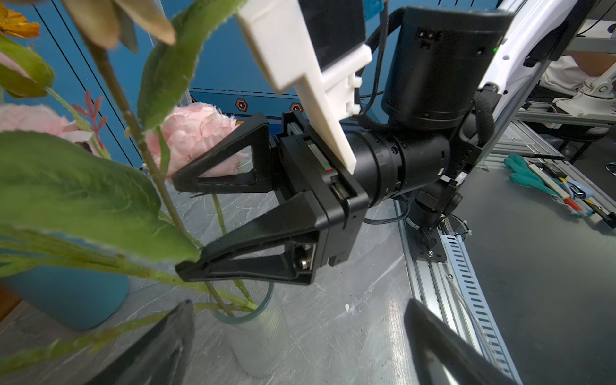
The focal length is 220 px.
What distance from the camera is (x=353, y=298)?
406 mm

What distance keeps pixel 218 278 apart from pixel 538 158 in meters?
1.03

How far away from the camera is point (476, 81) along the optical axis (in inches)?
5.10

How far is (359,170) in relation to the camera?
0.482ft

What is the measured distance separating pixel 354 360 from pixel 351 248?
0.979 ft

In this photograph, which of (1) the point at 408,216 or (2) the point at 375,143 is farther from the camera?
(1) the point at 408,216

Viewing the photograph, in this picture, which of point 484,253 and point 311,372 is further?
point 484,253

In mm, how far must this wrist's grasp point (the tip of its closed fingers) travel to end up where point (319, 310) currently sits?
338

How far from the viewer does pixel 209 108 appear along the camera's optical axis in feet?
0.54

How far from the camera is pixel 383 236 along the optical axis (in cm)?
50.3

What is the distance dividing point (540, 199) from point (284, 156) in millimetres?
802

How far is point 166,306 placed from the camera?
39.4cm

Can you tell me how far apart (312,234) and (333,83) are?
0.07 meters

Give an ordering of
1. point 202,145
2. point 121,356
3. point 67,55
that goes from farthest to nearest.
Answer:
point 67,55, point 202,145, point 121,356

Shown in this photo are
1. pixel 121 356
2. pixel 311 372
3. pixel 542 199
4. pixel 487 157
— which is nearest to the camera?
pixel 121 356

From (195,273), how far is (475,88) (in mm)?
196

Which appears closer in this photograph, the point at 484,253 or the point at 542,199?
the point at 484,253

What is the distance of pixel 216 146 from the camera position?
0.16m

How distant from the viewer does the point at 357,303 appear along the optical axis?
40.0cm

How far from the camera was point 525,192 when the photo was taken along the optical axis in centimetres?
60.7

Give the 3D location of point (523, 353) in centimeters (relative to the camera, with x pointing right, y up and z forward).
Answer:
(36.3, -25.0, 35.0)

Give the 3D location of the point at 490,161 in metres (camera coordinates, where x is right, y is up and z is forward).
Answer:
(0.628, 0.083, 0.710)

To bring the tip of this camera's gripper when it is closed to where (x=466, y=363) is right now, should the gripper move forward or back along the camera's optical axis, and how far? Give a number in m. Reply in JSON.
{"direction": "back", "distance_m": 0.032}

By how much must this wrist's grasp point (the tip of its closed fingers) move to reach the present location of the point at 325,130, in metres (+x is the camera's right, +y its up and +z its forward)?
(0.015, 0.081, 0.025)

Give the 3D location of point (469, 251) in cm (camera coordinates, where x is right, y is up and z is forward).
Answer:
(37.5, -13.1, 47.8)

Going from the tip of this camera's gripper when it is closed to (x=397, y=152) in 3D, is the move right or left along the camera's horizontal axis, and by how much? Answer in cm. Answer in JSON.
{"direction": "right", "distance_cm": 7.3}

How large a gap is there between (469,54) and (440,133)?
0.06 m
